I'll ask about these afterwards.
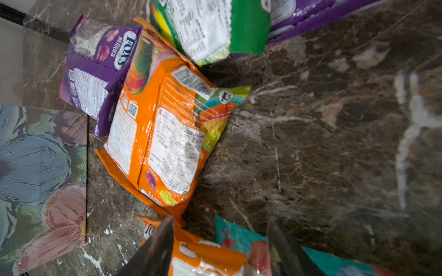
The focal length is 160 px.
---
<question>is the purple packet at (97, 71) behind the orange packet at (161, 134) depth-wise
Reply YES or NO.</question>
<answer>YES</answer>
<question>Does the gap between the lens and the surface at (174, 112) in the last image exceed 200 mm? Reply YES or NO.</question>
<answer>NO</answer>
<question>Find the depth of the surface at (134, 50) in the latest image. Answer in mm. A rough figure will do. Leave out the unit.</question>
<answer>183</answer>
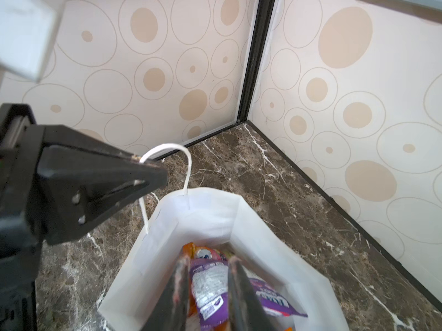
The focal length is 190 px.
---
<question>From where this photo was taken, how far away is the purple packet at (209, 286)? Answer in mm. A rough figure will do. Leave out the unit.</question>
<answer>249</answer>
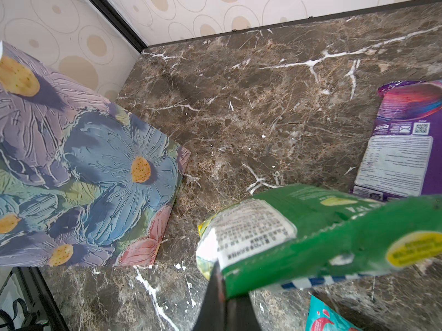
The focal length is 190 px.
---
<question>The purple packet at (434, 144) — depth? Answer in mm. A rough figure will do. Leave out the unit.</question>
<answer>179</answer>
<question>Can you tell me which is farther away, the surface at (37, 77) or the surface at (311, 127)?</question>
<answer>surface at (311, 127)</answer>
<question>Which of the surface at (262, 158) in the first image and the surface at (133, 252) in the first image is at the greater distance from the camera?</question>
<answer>surface at (133, 252) in the first image</answer>
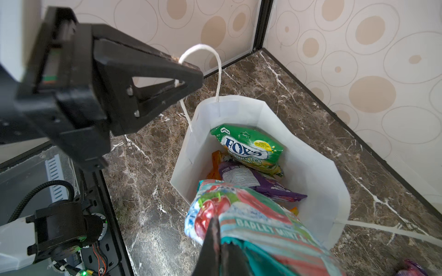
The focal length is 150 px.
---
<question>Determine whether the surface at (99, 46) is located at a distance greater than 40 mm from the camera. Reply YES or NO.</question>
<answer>YES</answer>
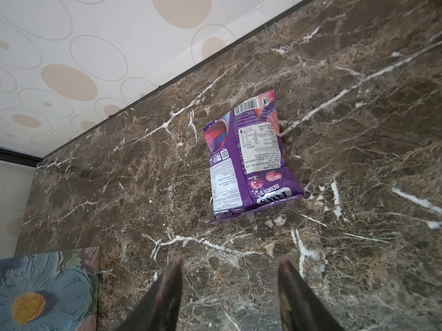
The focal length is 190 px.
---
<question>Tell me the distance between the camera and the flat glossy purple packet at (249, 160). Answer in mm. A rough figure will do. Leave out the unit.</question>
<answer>231</answer>
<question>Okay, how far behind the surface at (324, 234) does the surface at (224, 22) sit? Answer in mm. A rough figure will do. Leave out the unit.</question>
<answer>151</answer>
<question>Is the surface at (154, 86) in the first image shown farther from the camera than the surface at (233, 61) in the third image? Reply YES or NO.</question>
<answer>NO</answer>
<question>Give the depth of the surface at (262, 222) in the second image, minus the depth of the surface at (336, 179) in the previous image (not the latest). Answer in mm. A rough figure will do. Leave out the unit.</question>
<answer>43</answer>
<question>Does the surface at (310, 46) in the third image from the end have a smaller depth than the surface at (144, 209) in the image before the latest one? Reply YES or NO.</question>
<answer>YES</answer>
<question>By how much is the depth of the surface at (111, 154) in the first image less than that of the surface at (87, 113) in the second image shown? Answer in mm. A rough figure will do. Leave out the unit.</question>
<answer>247</answer>
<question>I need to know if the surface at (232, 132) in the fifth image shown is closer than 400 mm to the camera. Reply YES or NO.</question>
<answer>YES</answer>
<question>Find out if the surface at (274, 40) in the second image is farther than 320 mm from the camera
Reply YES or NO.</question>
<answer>YES</answer>
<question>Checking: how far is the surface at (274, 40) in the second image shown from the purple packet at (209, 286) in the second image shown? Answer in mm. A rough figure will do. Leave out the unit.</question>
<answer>593</answer>
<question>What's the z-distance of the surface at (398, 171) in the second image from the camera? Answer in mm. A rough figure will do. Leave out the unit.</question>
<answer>432</answer>
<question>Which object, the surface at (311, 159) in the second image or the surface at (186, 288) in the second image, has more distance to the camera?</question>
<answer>surface at (311, 159) in the second image</answer>
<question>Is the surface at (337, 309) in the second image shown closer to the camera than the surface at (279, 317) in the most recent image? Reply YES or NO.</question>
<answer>YES</answer>
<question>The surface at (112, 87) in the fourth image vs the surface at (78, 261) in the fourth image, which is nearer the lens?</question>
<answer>surface at (112, 87) in the fourth image</answer>
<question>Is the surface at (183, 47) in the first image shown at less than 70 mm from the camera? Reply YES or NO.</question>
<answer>NO</answer>
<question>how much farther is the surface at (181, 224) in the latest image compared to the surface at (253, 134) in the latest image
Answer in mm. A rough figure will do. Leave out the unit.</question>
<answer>75</answer>
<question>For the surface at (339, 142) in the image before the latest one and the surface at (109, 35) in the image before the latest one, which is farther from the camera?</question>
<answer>surface at (339, 142) in the image before the latest one</answer>
